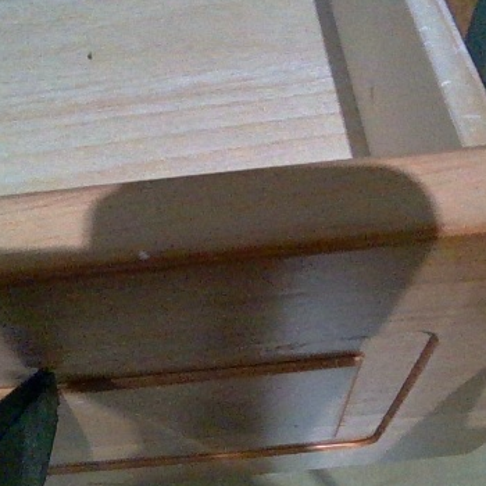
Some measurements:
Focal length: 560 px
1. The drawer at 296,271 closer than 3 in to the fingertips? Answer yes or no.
yes
